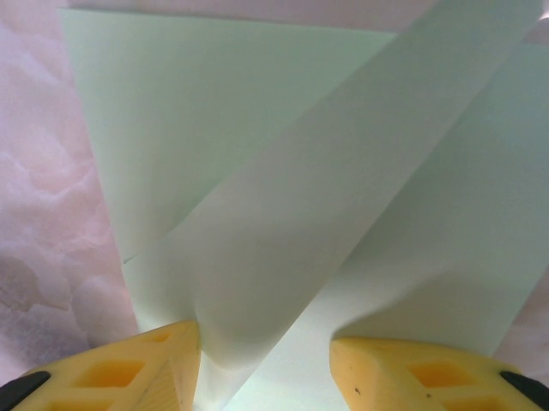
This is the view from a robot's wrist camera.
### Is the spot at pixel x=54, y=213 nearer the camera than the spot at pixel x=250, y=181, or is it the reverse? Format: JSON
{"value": "spot at pixel x=250, y=181"}

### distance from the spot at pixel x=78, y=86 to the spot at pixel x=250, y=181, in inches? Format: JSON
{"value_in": 1.5}

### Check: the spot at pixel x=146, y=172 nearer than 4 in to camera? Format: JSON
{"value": true}

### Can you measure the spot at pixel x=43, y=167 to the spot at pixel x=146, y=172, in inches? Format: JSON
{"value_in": 1.1}

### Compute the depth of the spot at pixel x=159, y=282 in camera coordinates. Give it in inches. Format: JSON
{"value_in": 3.4}

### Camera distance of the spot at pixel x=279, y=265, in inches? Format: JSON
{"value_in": 2.8}

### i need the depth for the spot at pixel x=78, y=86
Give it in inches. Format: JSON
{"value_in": 2.5}

